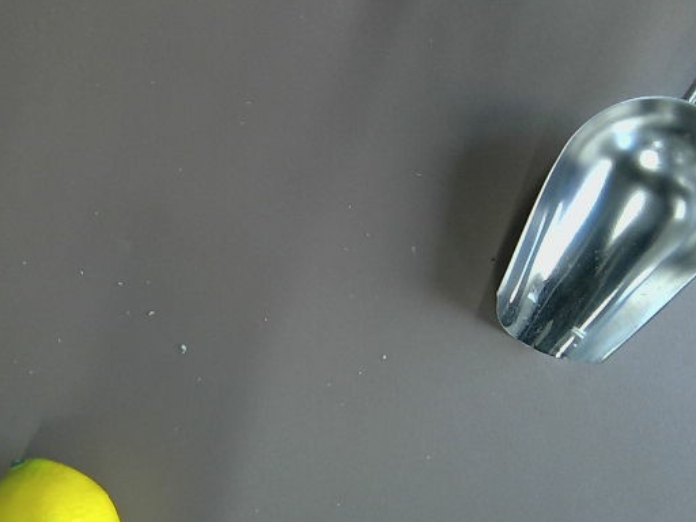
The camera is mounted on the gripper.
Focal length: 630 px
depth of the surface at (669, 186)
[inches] 13.6
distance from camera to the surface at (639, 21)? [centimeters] 36.9
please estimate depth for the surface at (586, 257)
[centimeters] 35.1
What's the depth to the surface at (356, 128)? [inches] 14.2
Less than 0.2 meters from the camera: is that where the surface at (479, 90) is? No.
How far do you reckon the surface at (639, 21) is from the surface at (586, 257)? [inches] 5.7
